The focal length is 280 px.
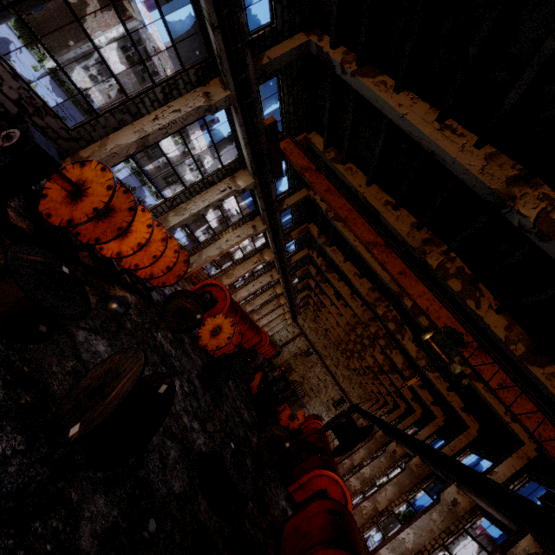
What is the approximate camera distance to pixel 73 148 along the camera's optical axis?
911 cm

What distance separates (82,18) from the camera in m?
23.3

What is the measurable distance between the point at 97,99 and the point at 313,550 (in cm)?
3363

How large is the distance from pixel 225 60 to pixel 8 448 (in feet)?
34.0

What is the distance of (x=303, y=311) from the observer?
1881 inches

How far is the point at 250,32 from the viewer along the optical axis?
9.40 metres

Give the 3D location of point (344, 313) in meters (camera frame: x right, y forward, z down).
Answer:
(7.01, 28.94, 3.75)

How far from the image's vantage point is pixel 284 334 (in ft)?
154

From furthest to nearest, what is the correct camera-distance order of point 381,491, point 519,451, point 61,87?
point 61,87
point 381,491
point 519,451

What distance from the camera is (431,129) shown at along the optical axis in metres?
8.08

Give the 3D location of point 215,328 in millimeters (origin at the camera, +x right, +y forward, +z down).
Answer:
(-3004, 13445, 2458)

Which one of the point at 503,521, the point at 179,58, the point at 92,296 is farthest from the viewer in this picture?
the point at 503,521

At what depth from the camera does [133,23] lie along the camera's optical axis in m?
21.2

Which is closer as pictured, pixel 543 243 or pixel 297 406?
pixel 543 243

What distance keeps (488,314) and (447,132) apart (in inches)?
268

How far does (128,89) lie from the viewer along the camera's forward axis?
2561cm

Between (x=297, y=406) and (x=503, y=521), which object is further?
(x=297, y=406)

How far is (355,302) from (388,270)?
589 inches

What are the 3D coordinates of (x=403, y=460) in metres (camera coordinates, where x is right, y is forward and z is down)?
(8.98, 19.75, 13.05)

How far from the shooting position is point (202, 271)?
65.1 ft

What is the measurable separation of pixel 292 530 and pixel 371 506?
10268mm

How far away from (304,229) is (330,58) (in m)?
13.5

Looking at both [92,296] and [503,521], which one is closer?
[92,296]
